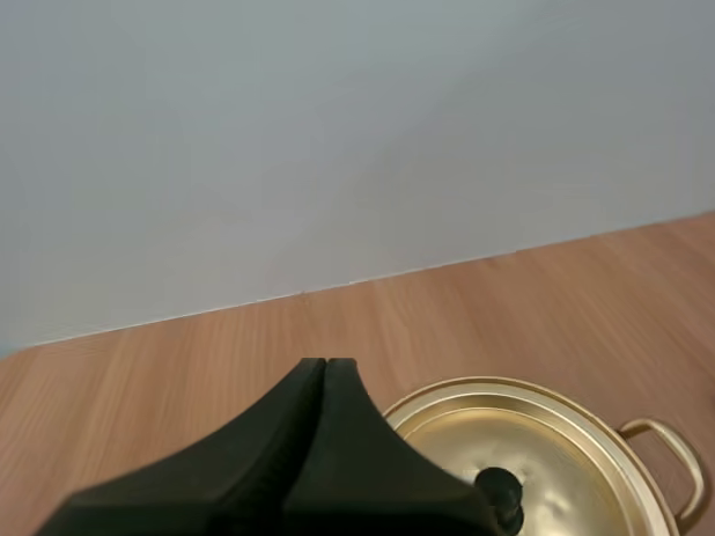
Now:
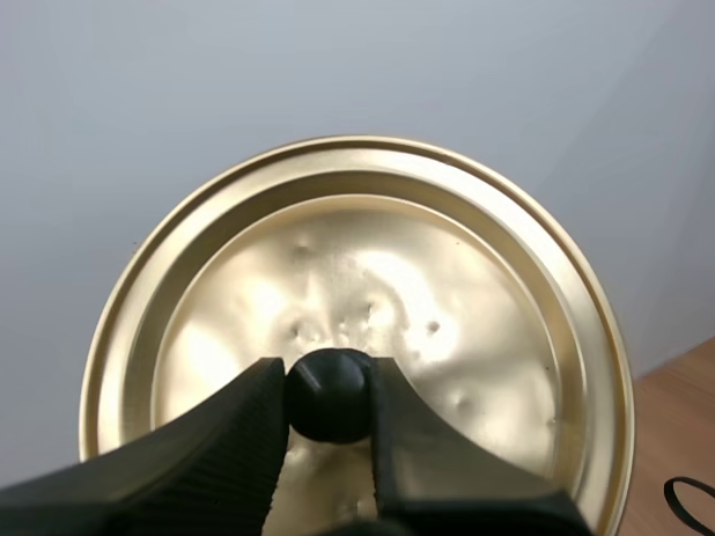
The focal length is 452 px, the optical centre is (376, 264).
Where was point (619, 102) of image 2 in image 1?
out of view
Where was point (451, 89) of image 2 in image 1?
out of view
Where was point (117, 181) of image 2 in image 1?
out of view
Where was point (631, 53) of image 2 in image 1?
out of view
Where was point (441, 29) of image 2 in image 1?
out of view
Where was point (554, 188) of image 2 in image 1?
out of view
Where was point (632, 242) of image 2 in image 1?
out of view
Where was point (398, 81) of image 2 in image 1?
out of view
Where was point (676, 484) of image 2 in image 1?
out of view
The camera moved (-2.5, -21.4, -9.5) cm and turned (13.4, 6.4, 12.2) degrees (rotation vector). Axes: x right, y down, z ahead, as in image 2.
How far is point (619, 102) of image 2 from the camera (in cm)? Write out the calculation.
In image 1: out of view, so can't triangulate
Depth by eye: about 47.5 cm
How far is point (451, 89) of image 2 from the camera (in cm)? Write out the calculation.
In image 1: out of view, so can't triangulate
Depth by eye: about 39.5 cm
